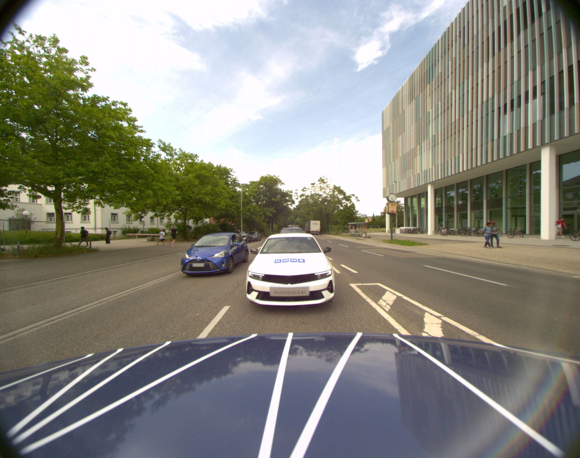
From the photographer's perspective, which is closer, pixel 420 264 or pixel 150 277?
pixel 150 277

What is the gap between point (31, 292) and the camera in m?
5.90

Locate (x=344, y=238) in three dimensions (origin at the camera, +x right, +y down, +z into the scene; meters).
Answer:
(9.05, 1.22, 34.20)

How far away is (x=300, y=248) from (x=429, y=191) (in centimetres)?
3440

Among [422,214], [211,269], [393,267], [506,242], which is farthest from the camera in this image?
[422,214]

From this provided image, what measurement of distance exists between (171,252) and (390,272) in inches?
575

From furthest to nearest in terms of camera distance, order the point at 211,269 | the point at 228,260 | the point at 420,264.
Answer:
the point at 420,264
the point at 228,260
the point at 211,269

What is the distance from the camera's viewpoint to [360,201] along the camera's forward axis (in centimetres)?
5384

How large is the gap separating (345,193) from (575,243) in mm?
45779

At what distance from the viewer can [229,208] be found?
3678 centimetres

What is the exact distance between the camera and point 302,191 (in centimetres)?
5700

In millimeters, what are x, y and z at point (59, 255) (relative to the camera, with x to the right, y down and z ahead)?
(-13294, 1413, 11671)

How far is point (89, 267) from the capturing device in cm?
921

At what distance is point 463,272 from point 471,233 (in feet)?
77.4

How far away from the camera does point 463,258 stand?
36.5ft

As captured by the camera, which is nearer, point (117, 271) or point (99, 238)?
point (117, 271)

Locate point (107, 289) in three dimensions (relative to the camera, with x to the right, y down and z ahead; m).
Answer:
(-5.56, 1.77, 6.16)

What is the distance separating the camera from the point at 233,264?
788 centimetres

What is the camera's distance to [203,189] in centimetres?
2399

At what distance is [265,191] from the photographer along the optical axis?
4989 centimetres

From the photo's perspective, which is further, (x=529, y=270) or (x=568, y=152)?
(x=568, y=152)

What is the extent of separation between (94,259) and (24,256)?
3.34 m

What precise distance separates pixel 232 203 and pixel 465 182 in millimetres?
37538
